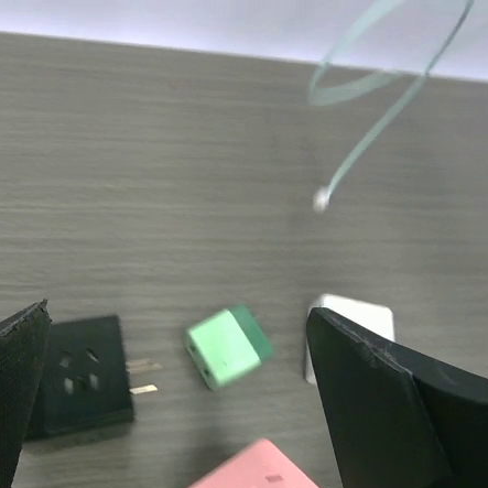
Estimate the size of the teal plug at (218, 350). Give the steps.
True span ≈ 4.8 cm
Endpoints: (195, 364), (259, 327)
Span in the image = √((259 − 195)² + (364 − 327)²) = 74 px
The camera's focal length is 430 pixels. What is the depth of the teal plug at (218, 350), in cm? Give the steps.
Distance from the camera = focal length × true span / span in the image = 430 × 4.8 / 74 = 27.9 cm
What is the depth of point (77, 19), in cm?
42.4
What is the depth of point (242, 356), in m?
0.273
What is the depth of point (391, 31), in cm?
46.5
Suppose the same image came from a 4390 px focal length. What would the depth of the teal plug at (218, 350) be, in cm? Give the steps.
Distance from the camera = focal length × true span / span in the image = 4390 × 4.8 / 74 = 284.8 cm
